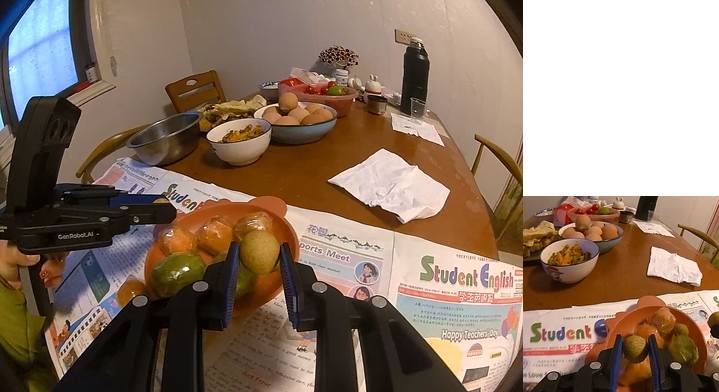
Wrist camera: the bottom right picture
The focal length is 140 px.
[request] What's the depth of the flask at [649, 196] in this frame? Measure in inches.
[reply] 24.5in
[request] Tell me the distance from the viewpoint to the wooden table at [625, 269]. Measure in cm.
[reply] 32.2cm
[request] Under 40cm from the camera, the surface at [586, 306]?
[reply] yep
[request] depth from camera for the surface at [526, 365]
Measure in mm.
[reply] 137mm
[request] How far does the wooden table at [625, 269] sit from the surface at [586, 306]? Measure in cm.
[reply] 14.3cm
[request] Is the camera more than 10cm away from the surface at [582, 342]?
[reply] yep
